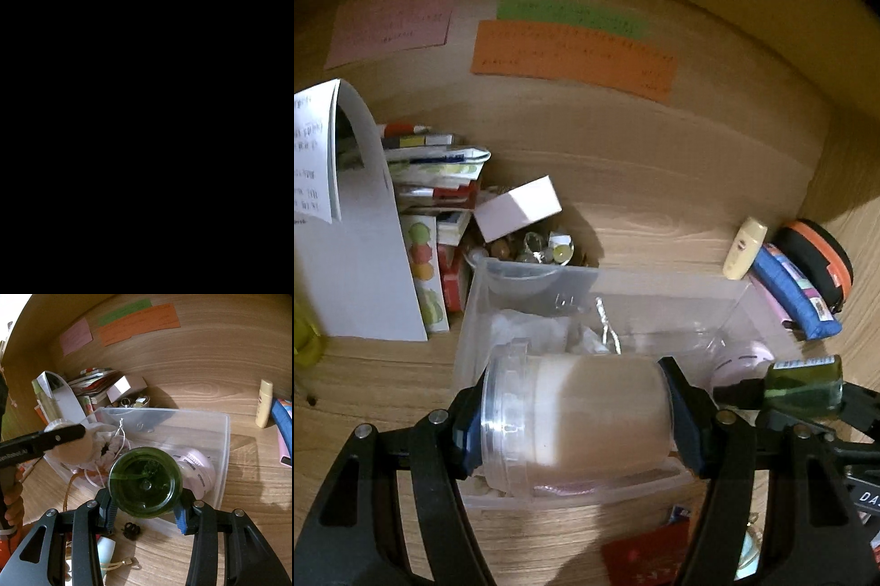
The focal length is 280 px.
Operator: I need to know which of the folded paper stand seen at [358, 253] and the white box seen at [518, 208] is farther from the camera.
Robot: Probably the white box.
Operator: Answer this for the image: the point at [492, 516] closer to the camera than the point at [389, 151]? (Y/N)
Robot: Y
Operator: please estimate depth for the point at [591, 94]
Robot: 0.224 m, roughly.
